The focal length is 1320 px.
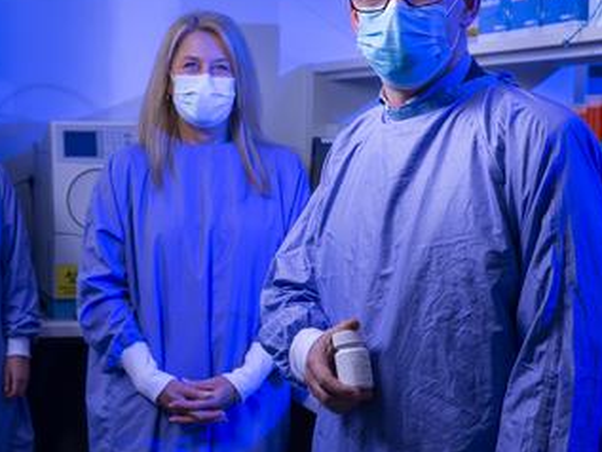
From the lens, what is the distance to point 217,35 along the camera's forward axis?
2809 millimetres

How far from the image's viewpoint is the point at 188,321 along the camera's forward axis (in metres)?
2.72

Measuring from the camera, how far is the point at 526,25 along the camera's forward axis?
2.77 metres

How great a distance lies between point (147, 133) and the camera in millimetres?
2818

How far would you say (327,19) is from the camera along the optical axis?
4.05 meters

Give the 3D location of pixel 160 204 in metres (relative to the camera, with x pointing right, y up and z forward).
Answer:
(-0.29, 0.05, 2.75)

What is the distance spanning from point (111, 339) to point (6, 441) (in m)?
0.66

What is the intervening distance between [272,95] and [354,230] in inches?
93.9

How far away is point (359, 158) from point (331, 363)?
0.95 ft

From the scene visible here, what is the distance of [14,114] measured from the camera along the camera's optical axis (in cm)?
380

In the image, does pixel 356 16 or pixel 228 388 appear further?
pixel 228 388

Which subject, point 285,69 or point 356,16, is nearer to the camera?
point 356,16

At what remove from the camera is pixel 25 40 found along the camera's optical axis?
3.80 meters

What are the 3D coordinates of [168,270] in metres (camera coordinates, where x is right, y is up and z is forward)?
(-0.28, -0.09, 2.73)

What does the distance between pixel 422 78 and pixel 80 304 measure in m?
1.32

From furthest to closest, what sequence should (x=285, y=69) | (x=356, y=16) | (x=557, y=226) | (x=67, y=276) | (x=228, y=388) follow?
(x=285, y=69), (x=67, y=276), (x=228, y=388), (x=356, y=16), (x=557, y=226)

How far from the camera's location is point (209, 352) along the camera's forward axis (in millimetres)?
2728

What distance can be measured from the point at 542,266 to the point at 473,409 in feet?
0.64

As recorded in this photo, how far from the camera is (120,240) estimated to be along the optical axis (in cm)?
276

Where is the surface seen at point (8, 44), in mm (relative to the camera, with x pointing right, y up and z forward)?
(-842, 522, 3789)

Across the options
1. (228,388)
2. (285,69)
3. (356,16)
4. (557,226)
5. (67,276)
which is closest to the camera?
(557,226)

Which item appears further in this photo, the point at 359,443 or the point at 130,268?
the point at 130,268

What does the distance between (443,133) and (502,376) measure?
1.00 ft
